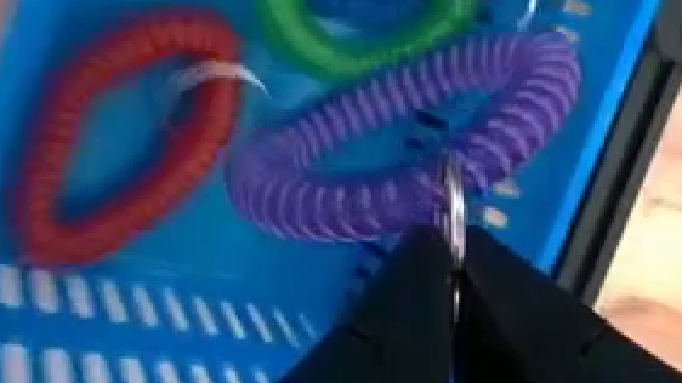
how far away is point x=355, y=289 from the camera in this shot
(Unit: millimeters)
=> 209 mm.
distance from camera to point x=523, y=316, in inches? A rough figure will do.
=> 3 in.
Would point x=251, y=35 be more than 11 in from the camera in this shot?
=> No.
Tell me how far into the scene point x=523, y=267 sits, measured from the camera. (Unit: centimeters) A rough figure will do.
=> 9 cm.
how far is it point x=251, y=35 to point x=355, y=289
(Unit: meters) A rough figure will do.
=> 0.07 m.
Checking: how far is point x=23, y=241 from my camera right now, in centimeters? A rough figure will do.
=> 16 cm.
